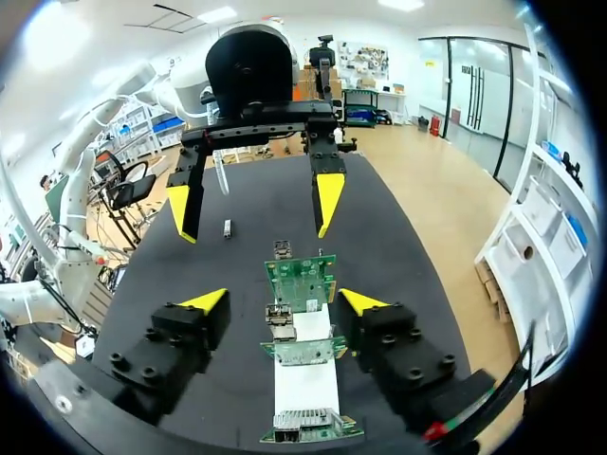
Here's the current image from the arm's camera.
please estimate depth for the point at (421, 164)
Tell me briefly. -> 2.13 m from the camera.
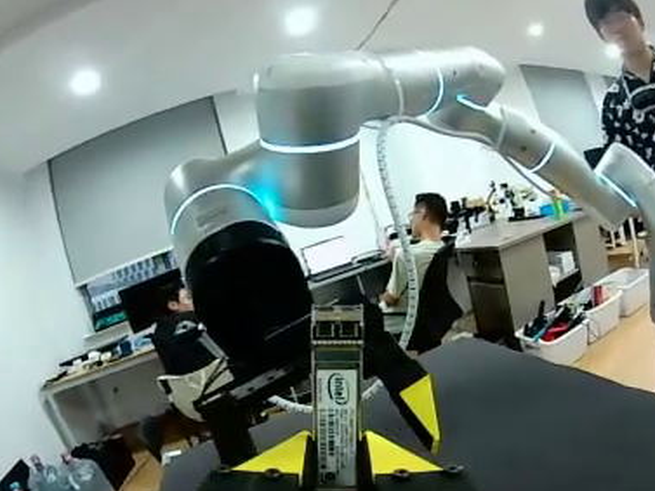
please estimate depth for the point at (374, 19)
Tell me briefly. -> 2.41 m from the camera.
